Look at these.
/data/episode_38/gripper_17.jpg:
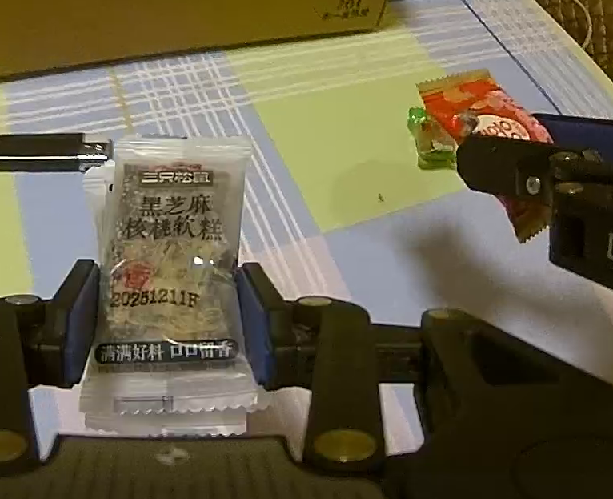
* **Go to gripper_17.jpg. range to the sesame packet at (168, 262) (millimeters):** 145
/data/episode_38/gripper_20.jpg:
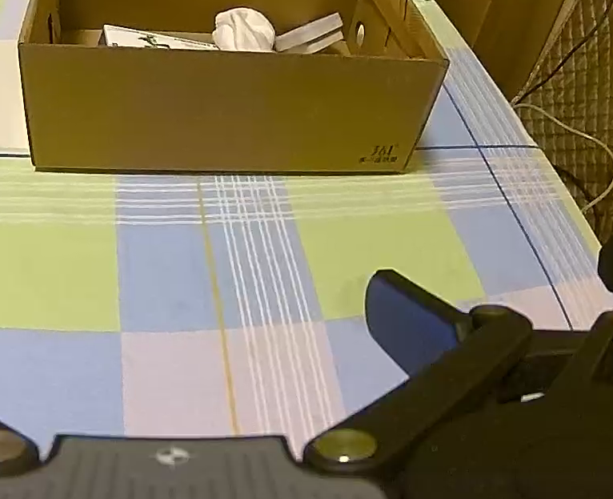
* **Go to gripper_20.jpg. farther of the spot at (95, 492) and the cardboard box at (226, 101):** cardboard box at (226, 101)
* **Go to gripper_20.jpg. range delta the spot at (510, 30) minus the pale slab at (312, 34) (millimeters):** 547
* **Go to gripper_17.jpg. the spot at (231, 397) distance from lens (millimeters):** 139
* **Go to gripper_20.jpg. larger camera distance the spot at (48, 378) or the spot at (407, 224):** spot at (407, 224)
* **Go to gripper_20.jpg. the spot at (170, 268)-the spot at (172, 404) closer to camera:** spot at (172, 404)
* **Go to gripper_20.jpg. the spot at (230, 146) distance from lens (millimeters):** 477
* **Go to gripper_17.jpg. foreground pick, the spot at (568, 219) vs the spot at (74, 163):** spot at (568, 219)
